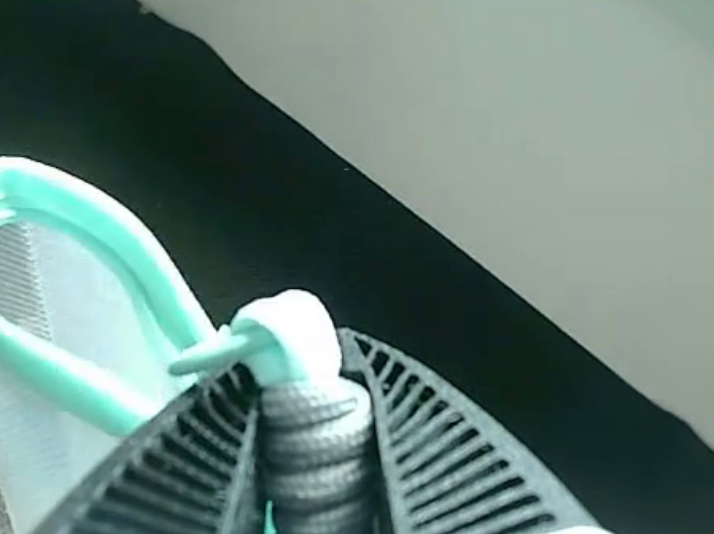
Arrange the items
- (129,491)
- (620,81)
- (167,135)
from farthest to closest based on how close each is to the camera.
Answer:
(167,135)
(620,81)
(129,491)

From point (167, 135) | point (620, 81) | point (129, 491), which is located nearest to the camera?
point (129, 491)

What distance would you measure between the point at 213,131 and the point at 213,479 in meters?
0.395

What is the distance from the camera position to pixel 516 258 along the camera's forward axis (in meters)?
0.439

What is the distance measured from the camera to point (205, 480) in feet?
0.302

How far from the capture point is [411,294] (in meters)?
0.448

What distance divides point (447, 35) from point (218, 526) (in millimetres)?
321

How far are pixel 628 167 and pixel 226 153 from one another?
24.4 cm

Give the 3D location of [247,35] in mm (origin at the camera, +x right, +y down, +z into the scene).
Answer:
(-68, -144, 443)

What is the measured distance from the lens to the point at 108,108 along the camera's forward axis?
1.462 ft

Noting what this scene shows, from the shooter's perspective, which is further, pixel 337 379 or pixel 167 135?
pixel 167 135

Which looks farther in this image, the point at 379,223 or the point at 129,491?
the point at 379,223

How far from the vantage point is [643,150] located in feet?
1.140

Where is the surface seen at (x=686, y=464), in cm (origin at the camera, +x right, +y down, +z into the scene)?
(20.6, 12.3, 45.0)

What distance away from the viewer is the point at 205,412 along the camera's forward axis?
0.345 feet

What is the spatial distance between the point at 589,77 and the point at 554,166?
0.059 metres

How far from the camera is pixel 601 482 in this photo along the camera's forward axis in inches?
16.77

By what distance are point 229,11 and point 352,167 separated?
0.126 m

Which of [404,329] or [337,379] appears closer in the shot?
[337,379]

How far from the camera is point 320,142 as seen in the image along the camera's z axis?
0.488 m

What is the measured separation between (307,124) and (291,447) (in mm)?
382

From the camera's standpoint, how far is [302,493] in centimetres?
10.2

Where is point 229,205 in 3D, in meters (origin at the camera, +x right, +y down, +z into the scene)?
(-0.078, -0.037, 0.439)
